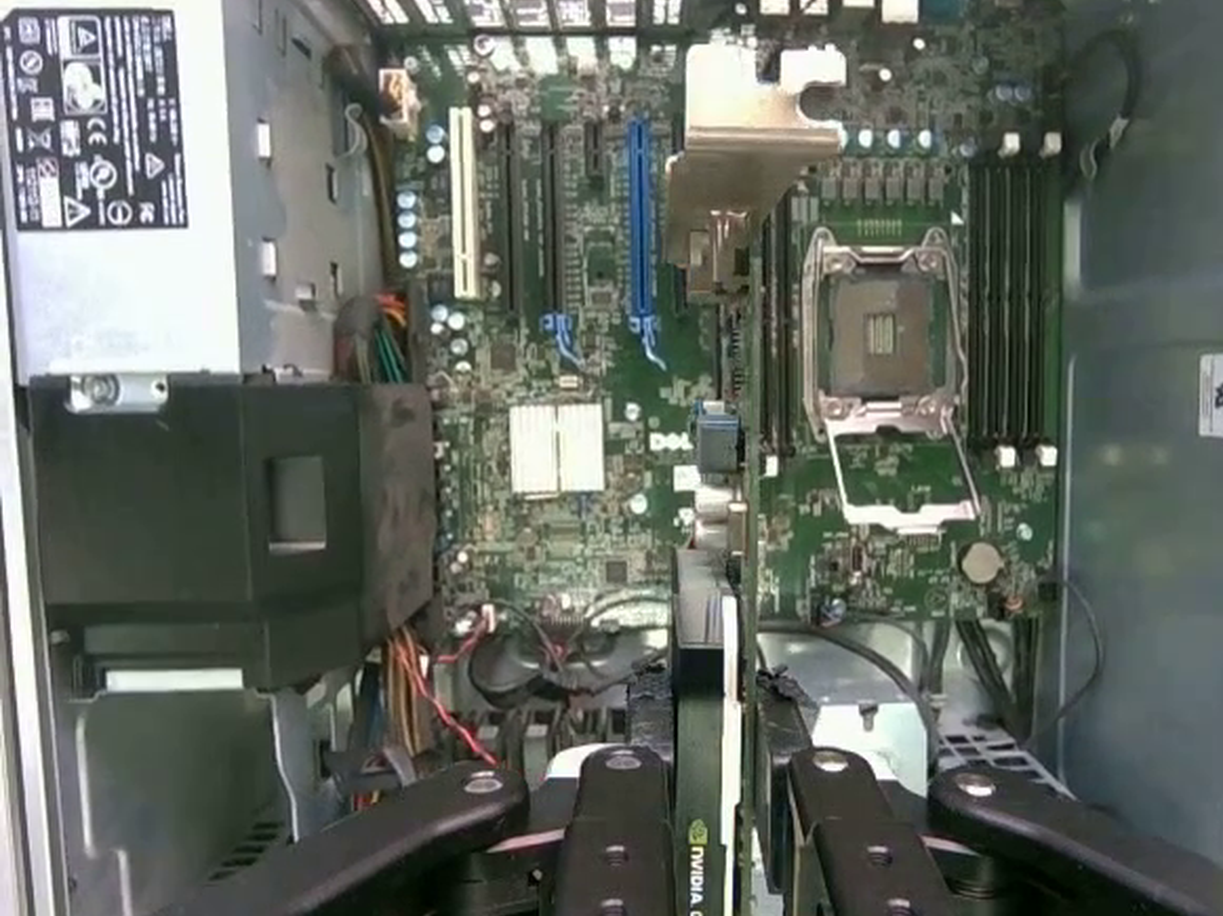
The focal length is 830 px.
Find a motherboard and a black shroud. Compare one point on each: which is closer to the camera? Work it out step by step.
Motherboard: at (567, 453), depth ≈ 39.7 cm
Black shroud: at (232, 508), depth ≈ 25.3 cm
Comparison: 25.3 < 39.7
Closer: black shroud
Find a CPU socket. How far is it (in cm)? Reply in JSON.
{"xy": [883, 337], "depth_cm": 40.3}
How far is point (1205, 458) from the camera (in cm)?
30.3
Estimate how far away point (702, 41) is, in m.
0.39
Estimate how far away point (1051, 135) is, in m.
0.38
